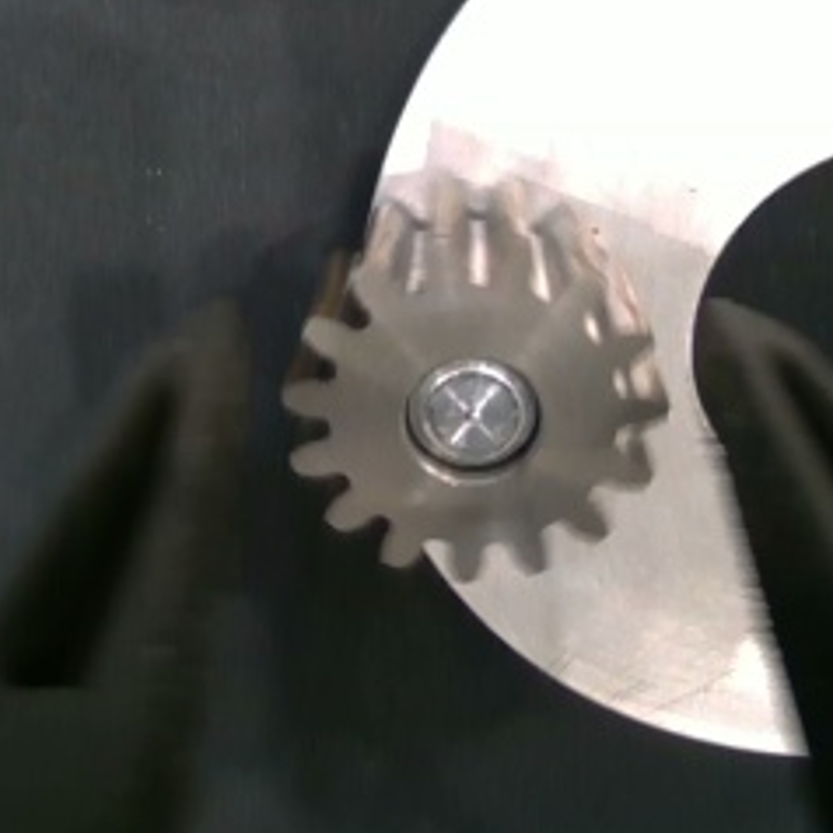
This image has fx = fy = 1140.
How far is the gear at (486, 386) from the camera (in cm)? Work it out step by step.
Real size ≈ 4.1 cm
Edge pixels: (385, 557), (578, 232)
Apparent size = √((578 - 385)² + (557 - 232)²) = 378 px
Depth = focal length · real size / apparent size = 1140 · 4.1 / 378 = 12.4 cm
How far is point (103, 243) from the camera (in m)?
0.160
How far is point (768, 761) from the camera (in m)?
0.185
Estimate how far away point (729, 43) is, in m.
0.135
